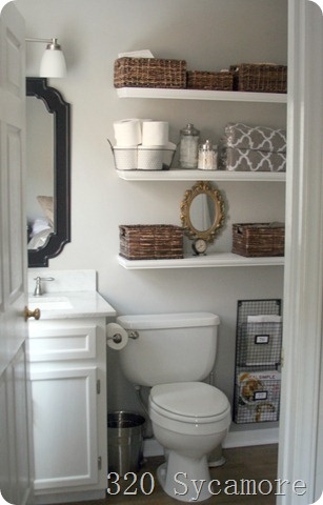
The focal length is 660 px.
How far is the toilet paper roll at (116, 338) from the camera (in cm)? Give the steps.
Endpoints: (117, 323), (117, 350)
Real span ≈ 13.1 cm
Apparent span = 350 - 323 = 27 px
Distance = focal length × real span / apparent span = 660 × 13.1 / 27 = 320.2 cm
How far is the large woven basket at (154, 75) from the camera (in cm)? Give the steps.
Endpoints: (113, 72), (187, 73)
Real span ≈ 35.2 cm
Apparent span = √((187 - 113)² + (73 - 72)²) = 74 px
Distance = focal length × real span / apparent span = 660 × 35.2 / 74 = 313.9 cm
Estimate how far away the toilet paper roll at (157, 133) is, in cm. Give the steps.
Endpoints: (141, 133), (168, 133)
Real span ≈ 13.2 cm
Apparent span = 168 - 141 = 27 px
Distance = focal length × real span / apparent span = 660 × 13.2 / 27 = 322.7 cm
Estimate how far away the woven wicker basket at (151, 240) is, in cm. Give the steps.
Endpoints: (119, 242), (183, 241)
Real span ≈ 32.0 cm
Apparent span = √((183 - 119)² + (242 - 241)²) = 64 px
Distance = focal length × real span / apparent span = 660 × 32.0 / 64 = 330.0 cm
